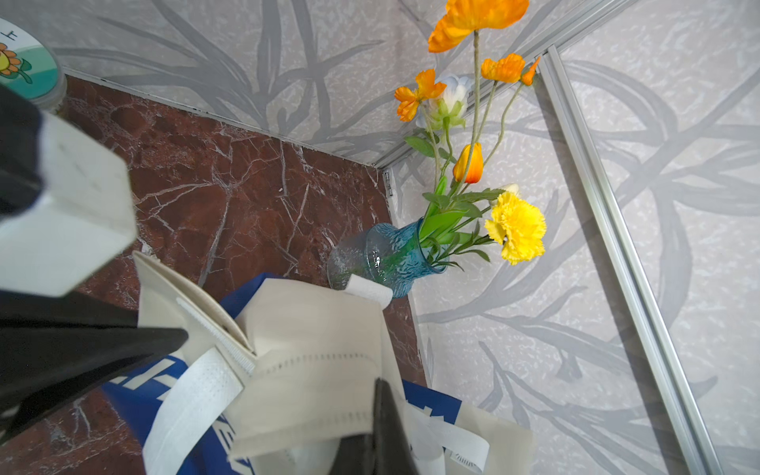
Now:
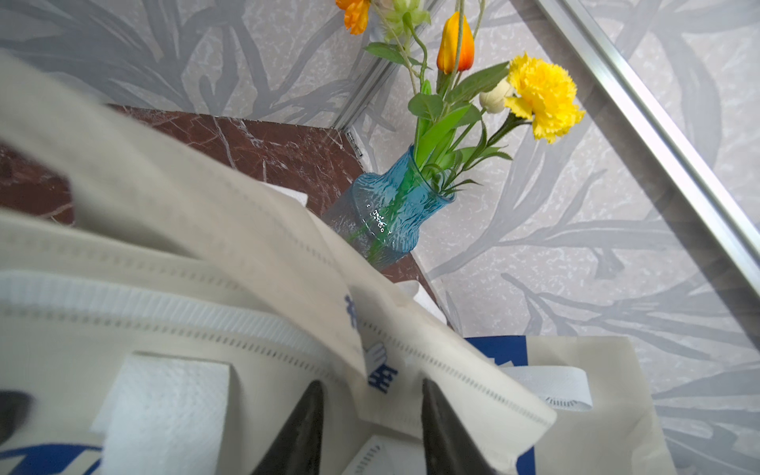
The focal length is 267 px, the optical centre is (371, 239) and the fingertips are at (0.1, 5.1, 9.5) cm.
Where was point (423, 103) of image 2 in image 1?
[434, 196]
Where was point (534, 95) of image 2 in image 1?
[504, 230]
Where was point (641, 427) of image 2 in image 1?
out of view
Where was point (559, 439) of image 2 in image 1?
out of view
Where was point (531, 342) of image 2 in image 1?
[463, 409]
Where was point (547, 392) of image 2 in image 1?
[457, 449]
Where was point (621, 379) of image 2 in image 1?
[513, 462]
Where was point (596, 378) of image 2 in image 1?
[495, 453]
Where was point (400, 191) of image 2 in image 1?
[404, 249]
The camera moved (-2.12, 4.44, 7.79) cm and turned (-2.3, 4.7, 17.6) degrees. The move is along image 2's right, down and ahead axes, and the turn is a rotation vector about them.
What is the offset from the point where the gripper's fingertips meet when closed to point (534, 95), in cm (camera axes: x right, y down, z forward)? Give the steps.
Match in image 1: (504, 230)
Lens distortion: small, but non-square pixels can throw off triangulation
Estimated depth ≈ 20.3 cm
Right of the camera ≈ 12.4 cm
Down from the camera ≈ -10.2 cm
Offset = (right, down, depth) - fingertips = (12.4, -10.2, 20.3) - (0.1, 5.1, 9.5) = (12.3, -15.3, 10.8) cm
Would the fingertips close on that exact spot? no
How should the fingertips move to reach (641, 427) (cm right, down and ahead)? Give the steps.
Match in image 1: out of view, so can't triangulate
Estimated depth ≈ 18.0 cm
Right of the camera ≈ 18.3 cm
Down from the camera ≈ 11.8 cm
Offset = (right, down, depth) - fingertips = (18.3, 11.8, 18.0) - (0.1, 5.1, 9.5) = (18.2, 6.7, 8.5) cm
Would the fingertips close on that exact spot? no
